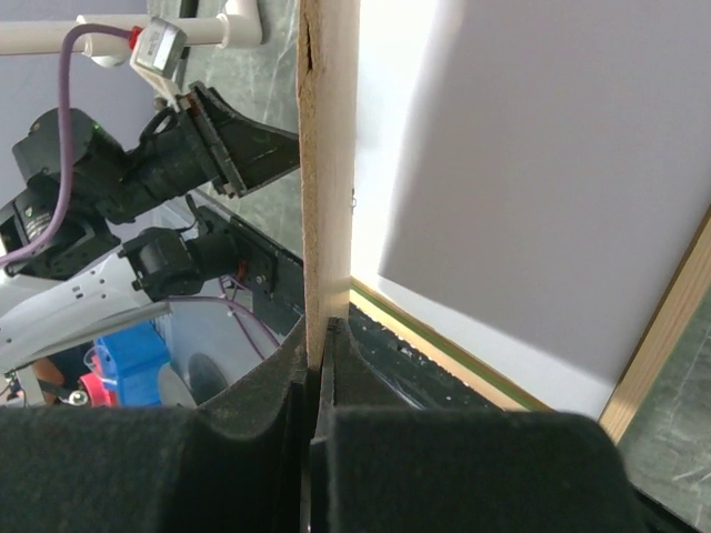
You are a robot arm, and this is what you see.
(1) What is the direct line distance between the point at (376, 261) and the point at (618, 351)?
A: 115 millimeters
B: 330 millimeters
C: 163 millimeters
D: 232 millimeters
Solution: D
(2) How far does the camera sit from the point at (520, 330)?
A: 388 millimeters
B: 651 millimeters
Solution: A
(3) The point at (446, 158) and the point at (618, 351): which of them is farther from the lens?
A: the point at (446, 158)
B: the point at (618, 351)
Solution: A
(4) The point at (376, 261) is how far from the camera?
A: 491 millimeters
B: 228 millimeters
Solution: A
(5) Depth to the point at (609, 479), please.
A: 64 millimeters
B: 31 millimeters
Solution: B
